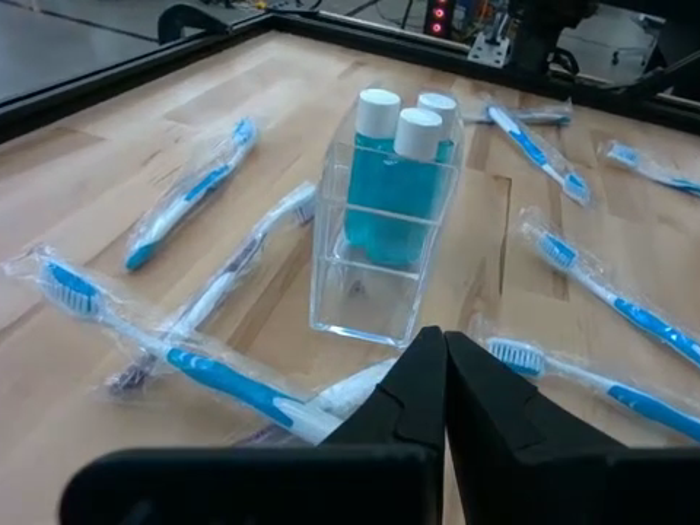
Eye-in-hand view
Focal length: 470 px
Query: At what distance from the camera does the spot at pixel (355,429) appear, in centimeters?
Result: 6.3 cm.
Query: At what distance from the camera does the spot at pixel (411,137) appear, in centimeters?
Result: 18.1 cm.
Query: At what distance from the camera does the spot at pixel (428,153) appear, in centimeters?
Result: 18.3 cm.
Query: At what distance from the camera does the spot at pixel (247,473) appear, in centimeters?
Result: 3.6 cm.
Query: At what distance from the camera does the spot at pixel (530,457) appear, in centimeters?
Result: 5.4 cm.
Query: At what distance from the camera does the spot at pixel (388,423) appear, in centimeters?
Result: 6.4 cm.
